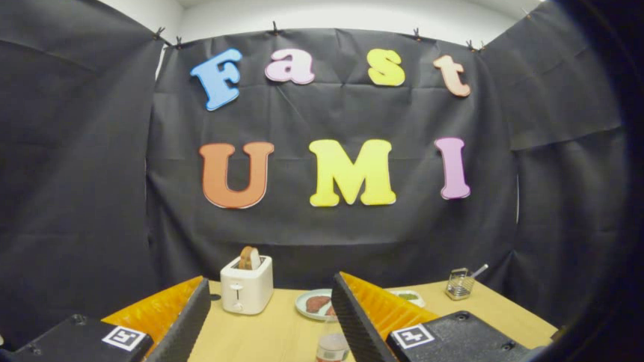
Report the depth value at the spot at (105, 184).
61.4 centimeters
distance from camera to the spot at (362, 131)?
76.0 centimeters
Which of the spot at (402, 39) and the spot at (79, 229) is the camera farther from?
the spot at (402, 39)
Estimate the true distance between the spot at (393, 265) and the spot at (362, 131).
52.3 centimeters
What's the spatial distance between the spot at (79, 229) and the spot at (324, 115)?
94.3 centimeters
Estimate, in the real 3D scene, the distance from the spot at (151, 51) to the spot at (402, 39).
101.1 centimeters
